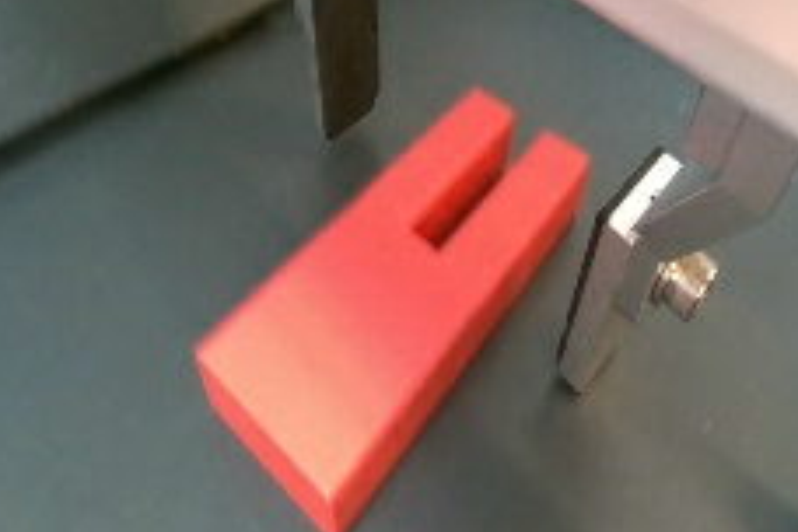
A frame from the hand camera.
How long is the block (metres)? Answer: 0.100m
